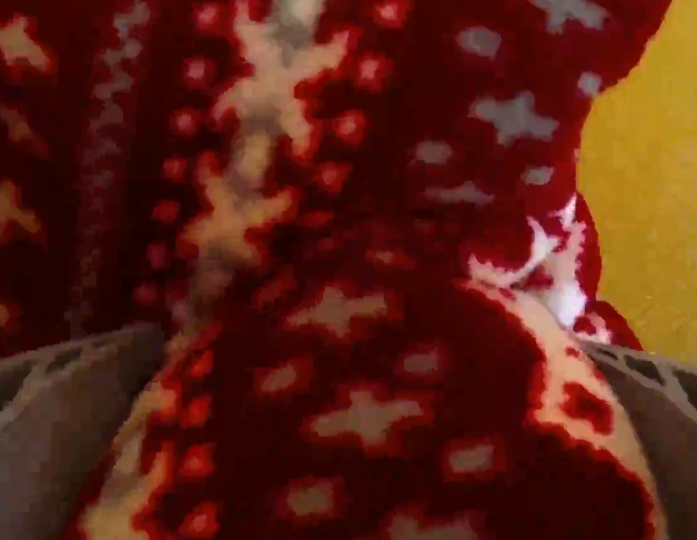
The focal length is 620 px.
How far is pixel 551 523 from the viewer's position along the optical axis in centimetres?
7.7

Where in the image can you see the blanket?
(70, 76)

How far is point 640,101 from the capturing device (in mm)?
331

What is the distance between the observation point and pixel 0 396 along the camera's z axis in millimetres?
89

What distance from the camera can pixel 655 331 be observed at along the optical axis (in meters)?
0.242

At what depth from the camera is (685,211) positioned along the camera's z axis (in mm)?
282
